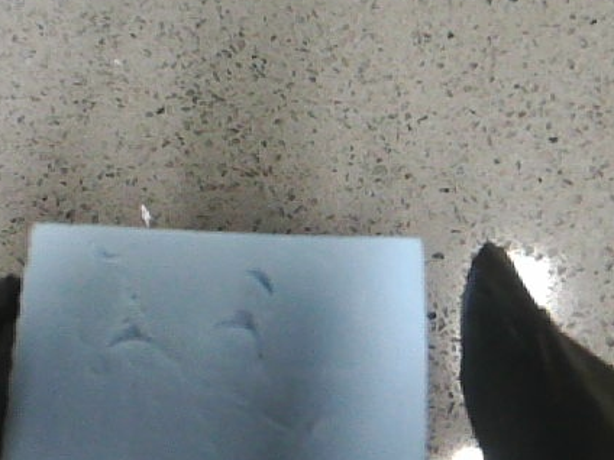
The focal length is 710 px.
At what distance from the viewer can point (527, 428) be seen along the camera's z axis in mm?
94

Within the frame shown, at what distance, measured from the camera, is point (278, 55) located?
0.753 feet

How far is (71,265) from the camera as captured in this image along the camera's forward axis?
0.102m

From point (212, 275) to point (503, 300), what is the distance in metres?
0.041

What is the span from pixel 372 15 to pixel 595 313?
4.45 inches

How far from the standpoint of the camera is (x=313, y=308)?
0.331 ft

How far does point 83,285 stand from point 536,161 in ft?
0.519

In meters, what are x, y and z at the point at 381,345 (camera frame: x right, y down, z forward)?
(0.010, 0.016, 0.100)

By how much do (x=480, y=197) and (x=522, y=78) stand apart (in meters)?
0.040

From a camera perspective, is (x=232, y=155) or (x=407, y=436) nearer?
(x=407, y=436)

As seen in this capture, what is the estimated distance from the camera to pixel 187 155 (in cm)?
22.7

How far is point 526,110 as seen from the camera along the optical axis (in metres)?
0.222

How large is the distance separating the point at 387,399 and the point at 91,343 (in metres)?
0.042

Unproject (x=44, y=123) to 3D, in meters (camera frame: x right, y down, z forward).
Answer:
(-0.088, -0.036, 0.232)

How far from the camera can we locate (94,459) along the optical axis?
98 mm

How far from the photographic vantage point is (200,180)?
0.742 ft

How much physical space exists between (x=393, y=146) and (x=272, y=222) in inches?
1.75

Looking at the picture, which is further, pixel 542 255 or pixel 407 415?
pixel 542 255

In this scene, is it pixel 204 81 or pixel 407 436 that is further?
pixel 204 81

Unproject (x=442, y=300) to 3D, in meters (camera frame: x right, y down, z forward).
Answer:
(0.040, 0.021, 0.216)

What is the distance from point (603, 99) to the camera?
0.723ft
